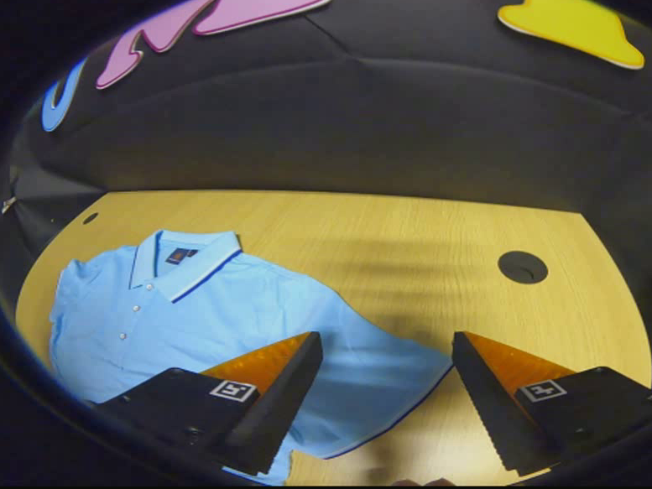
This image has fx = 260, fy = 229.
Prompt: Depth estimate for the spot at (230, 349), please.
Options: 107mm | 331mm | 582mm | 188mm
Response: 188mm

Prompt: Depth to the spot at (479, 385), please.
Options: 427mm | 83mm | 247mm | 143mm
Response: 83mm

Prompt: How far off is the spot at (365, 139) from whoever took this picture?
Options: 277mm | 535mm
Response: 277mm

Prompt: What's the camera depth reading for the spot at (544, 153)?
Options: 296mm | 139mm | 203mm | 432mm
Response: 203mm

Prompt: I want to know how far the spot at (530, 100) is from the camera.
Options: 236mm | 153mm
Response: 153mm

